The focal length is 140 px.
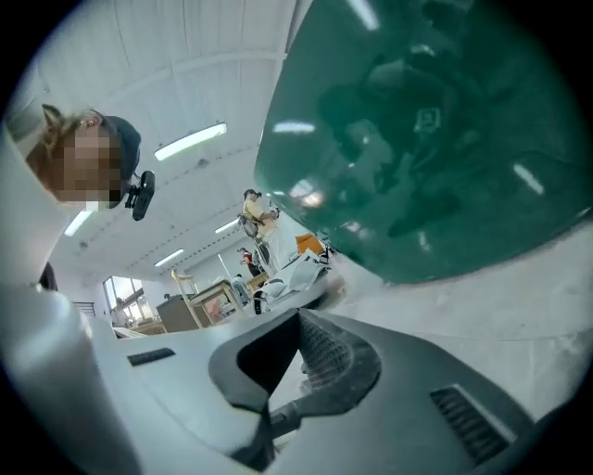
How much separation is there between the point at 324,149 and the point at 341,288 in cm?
60.0

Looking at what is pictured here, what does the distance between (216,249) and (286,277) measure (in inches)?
189.98

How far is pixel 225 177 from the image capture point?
3.106 m

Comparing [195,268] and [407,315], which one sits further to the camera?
[195,268]

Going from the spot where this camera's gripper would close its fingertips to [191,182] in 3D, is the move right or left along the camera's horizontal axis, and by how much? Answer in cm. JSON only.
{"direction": "left", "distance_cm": 213.1}

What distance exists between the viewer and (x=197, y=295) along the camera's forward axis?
0.873 meters

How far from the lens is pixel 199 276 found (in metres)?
4.205

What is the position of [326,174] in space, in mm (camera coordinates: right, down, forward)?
(61, -134, 278)

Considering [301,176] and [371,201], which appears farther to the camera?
[301,176]

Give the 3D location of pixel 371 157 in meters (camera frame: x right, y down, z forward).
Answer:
(0.121, -0.133, 0.197)

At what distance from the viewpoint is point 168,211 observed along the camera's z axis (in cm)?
265.9

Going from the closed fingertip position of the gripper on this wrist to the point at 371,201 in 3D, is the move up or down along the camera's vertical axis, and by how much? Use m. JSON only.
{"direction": "up", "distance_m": 0.123}

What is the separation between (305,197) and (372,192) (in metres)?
0.183

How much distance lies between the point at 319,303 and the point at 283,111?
2.361 feet

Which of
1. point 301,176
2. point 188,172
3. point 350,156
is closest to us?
point 350,156

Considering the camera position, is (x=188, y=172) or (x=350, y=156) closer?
(x=350, y=156)

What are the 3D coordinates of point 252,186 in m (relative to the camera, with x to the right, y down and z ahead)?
(-1.419, -1.598, 4.127)

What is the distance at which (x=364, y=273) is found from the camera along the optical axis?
635mm

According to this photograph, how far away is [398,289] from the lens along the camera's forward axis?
0.322 m

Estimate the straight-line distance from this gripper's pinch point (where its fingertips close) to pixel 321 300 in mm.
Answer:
629

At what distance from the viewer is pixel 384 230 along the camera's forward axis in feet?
0.865

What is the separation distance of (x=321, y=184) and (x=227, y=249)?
5.119 meters

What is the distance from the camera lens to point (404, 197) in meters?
0.197

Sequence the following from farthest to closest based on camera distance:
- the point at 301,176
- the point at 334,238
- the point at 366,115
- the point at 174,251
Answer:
the point at 174,251 > the point at 334,238 > the point at 301,176 > the point at 366,115

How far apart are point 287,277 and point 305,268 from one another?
0.803 feet

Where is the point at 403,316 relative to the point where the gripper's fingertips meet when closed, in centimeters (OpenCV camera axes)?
(22.4, 10.9, 11.9)

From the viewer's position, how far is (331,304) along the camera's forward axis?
1.757 ft
